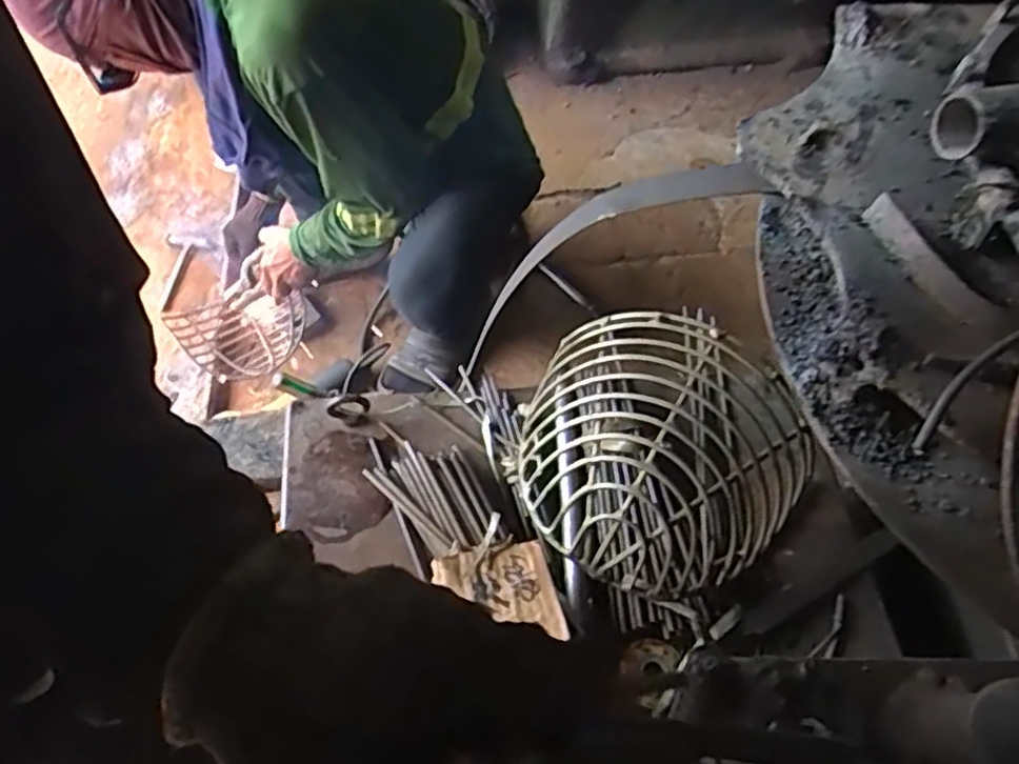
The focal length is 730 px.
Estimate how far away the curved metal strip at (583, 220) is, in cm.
56.5
